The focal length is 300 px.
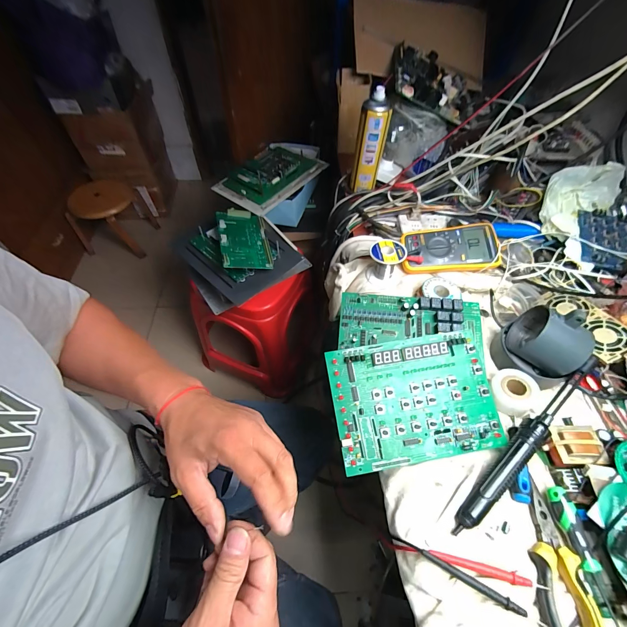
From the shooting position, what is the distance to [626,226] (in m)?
0.560

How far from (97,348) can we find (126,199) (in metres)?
1.177

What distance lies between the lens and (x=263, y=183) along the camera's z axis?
875mm

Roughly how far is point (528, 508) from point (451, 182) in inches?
24.37

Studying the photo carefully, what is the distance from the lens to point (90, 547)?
0.863ft

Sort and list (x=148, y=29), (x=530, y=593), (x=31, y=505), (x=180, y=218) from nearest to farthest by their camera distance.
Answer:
(x=31, y=505)
(x=530, y=593)
(x=148, y=29)
(x=180, y=218)

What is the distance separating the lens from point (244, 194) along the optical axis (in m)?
0.880

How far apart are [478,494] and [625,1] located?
75.7 cm

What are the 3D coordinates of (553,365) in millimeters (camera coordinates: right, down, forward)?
(341, 74, 429)

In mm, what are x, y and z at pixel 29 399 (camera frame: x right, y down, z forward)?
(-222, 67, 236)

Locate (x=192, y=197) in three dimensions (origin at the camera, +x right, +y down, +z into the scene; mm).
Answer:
(-684, -656, 1702)

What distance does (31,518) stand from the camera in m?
0.231

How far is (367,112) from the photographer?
619 mm

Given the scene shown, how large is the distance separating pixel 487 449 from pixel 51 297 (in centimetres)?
54.1

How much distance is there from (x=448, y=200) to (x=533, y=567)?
634 mm

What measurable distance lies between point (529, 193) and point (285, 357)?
759mm

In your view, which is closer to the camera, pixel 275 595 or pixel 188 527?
pixel 275 595

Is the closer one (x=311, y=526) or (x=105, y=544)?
(x=105, y=544)

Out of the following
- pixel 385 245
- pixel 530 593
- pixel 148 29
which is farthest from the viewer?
pixel 148 29

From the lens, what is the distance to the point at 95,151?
1.294m

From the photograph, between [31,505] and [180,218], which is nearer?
[31,505]

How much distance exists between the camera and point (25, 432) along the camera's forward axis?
0.228 meters

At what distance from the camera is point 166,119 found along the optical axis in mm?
1484
